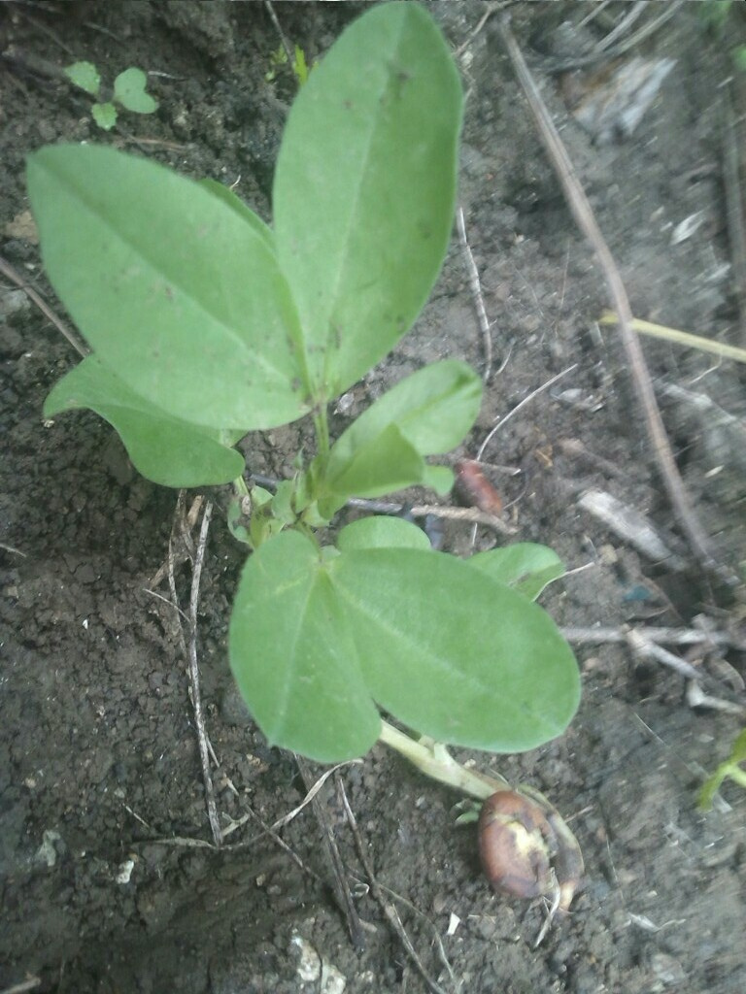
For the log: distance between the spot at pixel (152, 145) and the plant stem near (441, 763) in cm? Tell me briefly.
Approximately 12.0 cm.

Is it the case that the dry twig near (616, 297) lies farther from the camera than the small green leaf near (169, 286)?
Yes

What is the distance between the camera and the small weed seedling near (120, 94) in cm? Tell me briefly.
I'd estimate 20.7 cm.

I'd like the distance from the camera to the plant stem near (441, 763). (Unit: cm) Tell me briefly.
Estimated at 18.3 cm.

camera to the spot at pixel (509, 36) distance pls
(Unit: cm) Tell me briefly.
Somewhere near 22.1 cm.

